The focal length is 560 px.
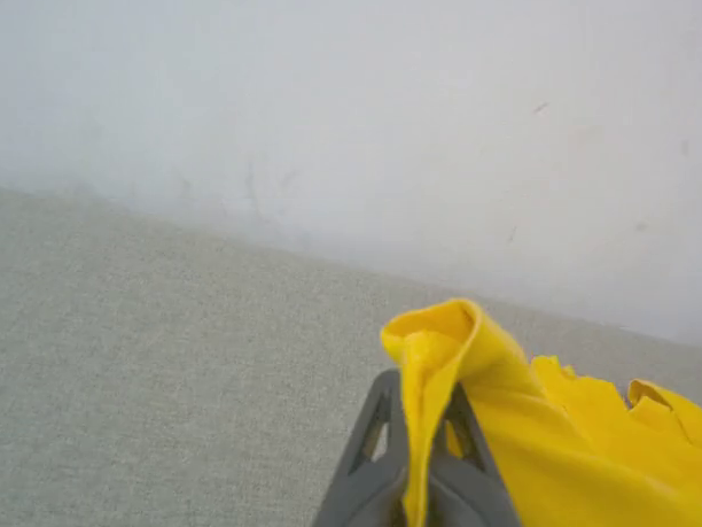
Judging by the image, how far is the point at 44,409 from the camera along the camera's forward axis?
0.943ft

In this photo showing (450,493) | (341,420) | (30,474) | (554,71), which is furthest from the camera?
(554,71)

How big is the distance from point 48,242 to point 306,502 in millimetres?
249

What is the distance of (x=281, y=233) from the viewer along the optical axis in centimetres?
59.3

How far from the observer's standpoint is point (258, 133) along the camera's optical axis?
532 mm

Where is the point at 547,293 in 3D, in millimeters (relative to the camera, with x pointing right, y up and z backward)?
(215, -33, -599)

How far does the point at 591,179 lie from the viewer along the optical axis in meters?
0.514

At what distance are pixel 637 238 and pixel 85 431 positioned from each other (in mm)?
504

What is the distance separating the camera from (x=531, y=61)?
460 mm

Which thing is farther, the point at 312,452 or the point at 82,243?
the point at 82,243

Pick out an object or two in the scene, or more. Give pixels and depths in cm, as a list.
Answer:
- pale wall (441, 78): 47.9 cm

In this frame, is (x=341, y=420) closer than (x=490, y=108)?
Yes

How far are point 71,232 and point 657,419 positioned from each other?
405mm

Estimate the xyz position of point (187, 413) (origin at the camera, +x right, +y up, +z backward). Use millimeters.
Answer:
(-82, -77, -297)

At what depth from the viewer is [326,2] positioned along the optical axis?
458 millimetres

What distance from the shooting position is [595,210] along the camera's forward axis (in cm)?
53.3

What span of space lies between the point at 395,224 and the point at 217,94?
0.645ft

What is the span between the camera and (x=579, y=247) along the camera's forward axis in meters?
0.560
